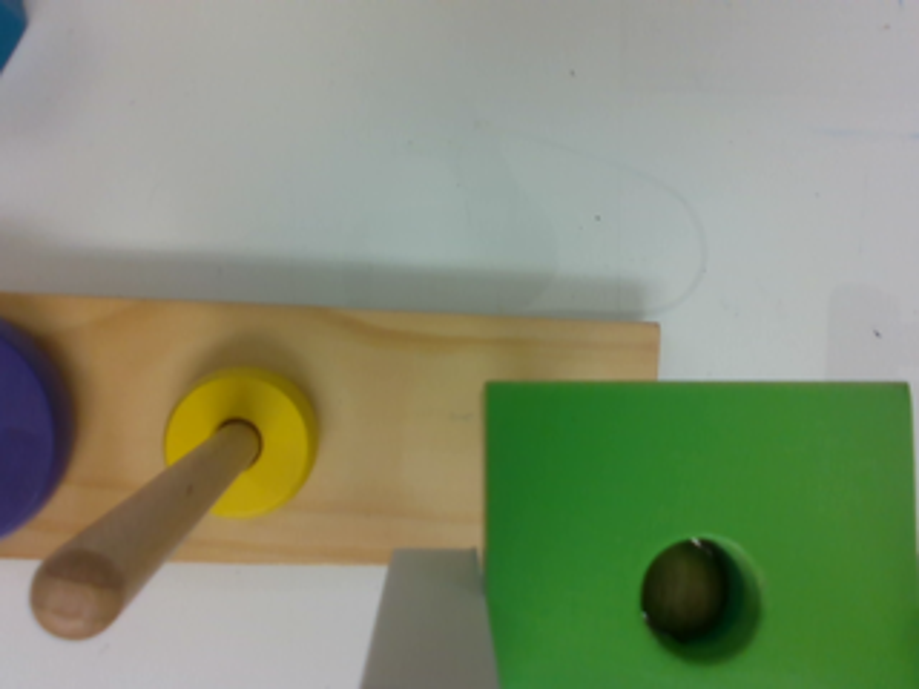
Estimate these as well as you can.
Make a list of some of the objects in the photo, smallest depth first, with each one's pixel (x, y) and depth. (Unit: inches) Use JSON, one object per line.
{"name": "purple disc", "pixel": [35, 411], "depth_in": 10.6}
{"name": "yellow ring", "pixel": [274, 406], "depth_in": 10.8}
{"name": "wooden peg board", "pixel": [397, 397], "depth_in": 11.6}

